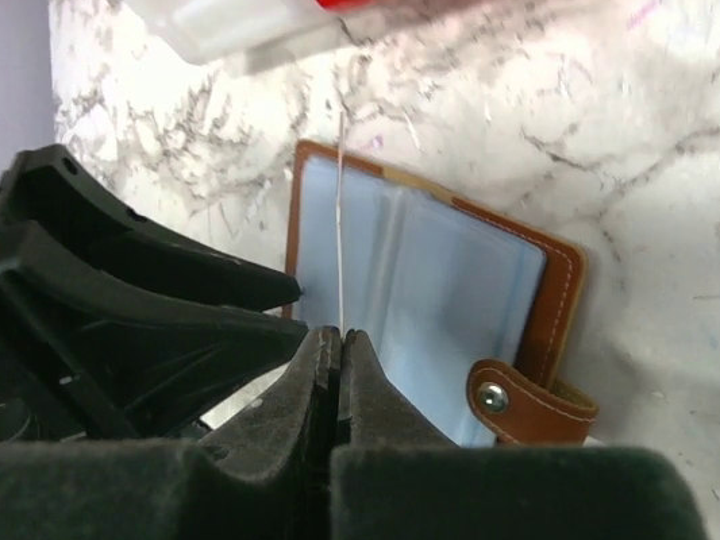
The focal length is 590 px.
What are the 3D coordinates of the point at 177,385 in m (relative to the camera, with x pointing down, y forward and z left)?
(0.046, 0.236, 0.073)

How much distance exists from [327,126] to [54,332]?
0.473ft

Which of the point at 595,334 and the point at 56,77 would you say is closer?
the point at 595,334

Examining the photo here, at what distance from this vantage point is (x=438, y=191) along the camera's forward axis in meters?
0.218

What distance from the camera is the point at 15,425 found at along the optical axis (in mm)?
217

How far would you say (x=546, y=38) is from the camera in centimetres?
18.0

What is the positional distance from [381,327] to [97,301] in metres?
0.105

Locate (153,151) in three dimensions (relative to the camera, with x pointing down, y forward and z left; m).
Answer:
(-0.088, 0.435, 0.153)

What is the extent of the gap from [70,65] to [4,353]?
1.580 feet

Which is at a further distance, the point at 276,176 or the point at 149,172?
the point at 149,172

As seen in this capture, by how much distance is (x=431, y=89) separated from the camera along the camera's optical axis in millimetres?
219

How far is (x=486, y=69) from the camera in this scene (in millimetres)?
199

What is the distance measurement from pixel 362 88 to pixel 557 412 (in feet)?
0.511

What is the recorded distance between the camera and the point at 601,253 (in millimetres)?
173

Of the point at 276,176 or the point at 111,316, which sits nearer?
the point at 111,316

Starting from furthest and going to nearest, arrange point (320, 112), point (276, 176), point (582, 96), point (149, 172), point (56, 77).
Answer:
1. point (56, 77)
2. point (149, 172)
3. point (276, 176)
4. point (320, 112)
5. point (582, 96)

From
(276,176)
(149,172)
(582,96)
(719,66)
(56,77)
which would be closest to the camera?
(719,66)

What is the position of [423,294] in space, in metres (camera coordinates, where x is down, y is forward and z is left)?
(0.009, 0.216, -0.023)

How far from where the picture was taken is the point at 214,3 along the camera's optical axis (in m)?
0.253

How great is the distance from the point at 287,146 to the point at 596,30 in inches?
6.55

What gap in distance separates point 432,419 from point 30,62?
0.667 meters

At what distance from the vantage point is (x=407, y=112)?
22.9 centimetres

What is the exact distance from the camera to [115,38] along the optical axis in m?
0.473
